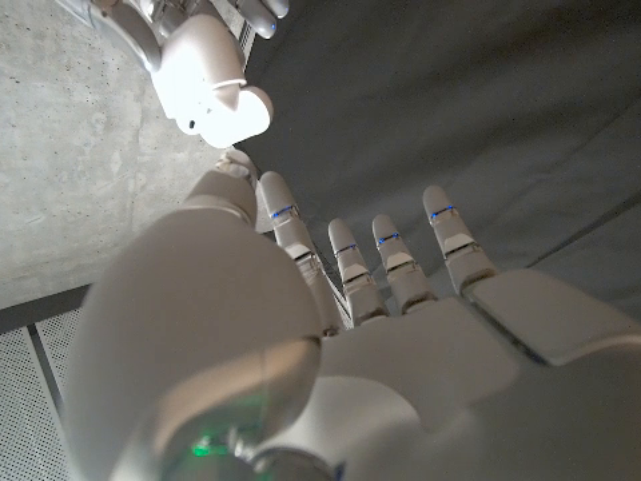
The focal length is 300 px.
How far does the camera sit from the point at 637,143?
330 mm

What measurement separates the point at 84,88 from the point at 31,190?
29.9 cm

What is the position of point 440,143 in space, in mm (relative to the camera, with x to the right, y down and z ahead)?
(204, -151, 494)

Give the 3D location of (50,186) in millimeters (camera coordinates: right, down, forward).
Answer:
(-695, -127, 824)

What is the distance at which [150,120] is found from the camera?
0.845 metres

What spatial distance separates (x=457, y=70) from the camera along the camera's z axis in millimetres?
446

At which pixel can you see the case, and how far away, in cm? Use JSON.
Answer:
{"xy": [210, 72], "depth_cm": 14.5}

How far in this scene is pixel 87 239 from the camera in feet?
3.371

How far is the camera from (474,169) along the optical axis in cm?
46.5

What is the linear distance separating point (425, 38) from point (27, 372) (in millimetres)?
1371

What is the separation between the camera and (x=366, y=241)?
2.189 feet

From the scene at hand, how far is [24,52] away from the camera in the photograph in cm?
60.5

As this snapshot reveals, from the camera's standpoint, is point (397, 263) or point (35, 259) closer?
point (397, 263)

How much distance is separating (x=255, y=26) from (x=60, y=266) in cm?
118.8

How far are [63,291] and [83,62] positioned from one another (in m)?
0.822

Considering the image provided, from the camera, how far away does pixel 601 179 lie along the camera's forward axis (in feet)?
1.183

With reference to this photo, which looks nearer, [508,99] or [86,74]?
[508,99]

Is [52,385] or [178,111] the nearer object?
[178,111]
